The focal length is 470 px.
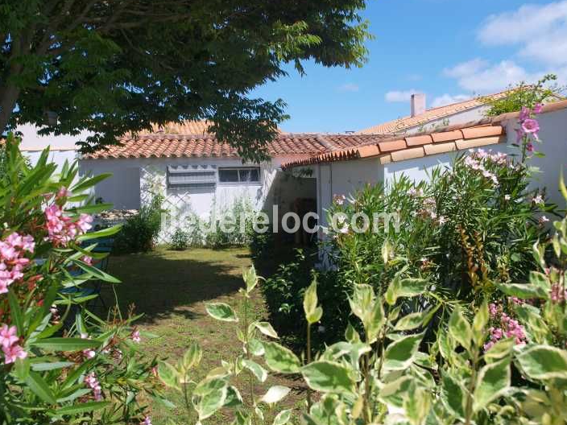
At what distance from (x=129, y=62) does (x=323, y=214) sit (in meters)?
4.71

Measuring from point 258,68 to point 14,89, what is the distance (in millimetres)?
3540

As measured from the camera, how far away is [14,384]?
1533 mm

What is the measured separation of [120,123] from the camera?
7828 millimetres

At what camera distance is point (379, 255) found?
4.80 metres

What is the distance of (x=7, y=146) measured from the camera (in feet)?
6.83

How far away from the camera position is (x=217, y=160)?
16077mm

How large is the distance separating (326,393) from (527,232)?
12.9 feet

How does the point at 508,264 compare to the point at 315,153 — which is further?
the point at 315,153

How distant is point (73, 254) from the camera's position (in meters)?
1.93

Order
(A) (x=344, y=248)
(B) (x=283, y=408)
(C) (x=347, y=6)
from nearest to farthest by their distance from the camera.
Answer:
(B) (x=283, y=408) < (A) (x=344, y=248) < (C) (x=347, y=6)

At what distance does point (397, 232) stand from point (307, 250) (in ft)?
12.4

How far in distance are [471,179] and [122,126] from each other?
635 centimetres

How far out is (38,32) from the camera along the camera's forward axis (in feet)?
25.5

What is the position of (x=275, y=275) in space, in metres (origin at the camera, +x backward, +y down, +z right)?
(-8.26, 1.11, -0.15)

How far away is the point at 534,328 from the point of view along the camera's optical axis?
1.18 m

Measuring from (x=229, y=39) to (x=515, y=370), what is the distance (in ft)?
19.1

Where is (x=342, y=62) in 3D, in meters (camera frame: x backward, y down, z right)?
(-8.17, -2.58, 1.02)

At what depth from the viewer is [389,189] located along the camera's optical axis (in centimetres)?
572

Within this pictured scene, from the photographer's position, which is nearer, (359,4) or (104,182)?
(359,4)

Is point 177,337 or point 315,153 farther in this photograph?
point 315,153

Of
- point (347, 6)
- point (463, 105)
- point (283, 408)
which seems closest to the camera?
point (283, 408)

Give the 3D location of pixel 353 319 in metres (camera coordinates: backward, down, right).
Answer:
(-5.21, 1.19, 0.77)
